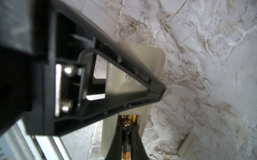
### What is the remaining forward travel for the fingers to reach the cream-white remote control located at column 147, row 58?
0.6 centimetres

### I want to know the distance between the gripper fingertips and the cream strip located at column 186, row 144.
20.9 centimetres

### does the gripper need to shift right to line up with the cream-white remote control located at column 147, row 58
yep

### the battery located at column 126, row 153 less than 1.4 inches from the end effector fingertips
yep

